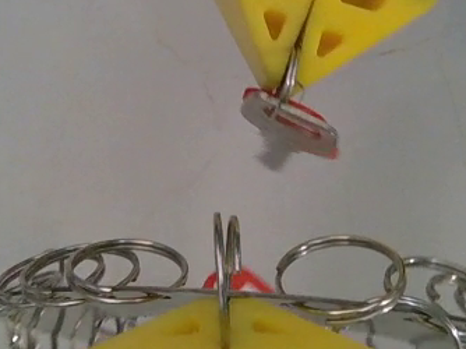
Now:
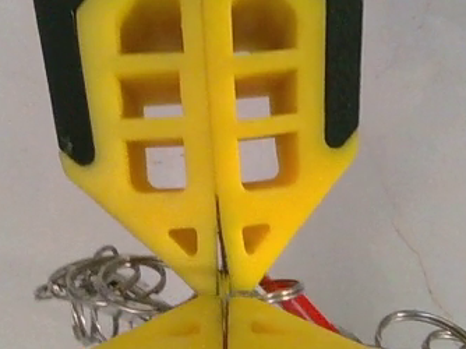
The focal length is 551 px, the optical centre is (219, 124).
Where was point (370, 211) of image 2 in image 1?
[441, 145]
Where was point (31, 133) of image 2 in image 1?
[115, 38]
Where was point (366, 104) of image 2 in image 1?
[448, 47]
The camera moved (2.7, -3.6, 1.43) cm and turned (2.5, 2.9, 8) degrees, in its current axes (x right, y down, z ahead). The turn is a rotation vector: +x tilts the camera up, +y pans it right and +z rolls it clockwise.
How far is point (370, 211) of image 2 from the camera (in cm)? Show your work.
Same point in image 1: (441, 145)
Lens distortion: small
Without the rotation = (441, 145) rotated by (-2.5, -2.9, -8) degrees = (412, 140)
Disparity in y = 140 - 211 = -71 px
Pixels from centre = 140 - 124 = 16 px
Depth = (focal length * move down - pixels from centre * move ahead) / disparity = (551 * (-3.6) - 16 * 1.43) / (-71) = (-1983.6 - 22.88) / (-71) = -2006.48 / (-71) = 28.3 cm
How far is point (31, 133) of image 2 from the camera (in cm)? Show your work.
Same point in image 1: (115, 38)
Lens distortion: small
Without the rotation = (115, 38) rotated by (-2.5, -2.9, -8) degrees = (77, 79)
Disparity in y = 79 - 133 = -54 px
Pixels from centre = 79 - 124 = -45 px
Depth = (focal length * move down - pixels from centre * move ahead) / disparity = (551 * (-3.6) - (-45) * 1.43) / (-54) = (-1983.6 - (-64.35)) / (-54) = -1919.25 / (-54) = 35.5 cm
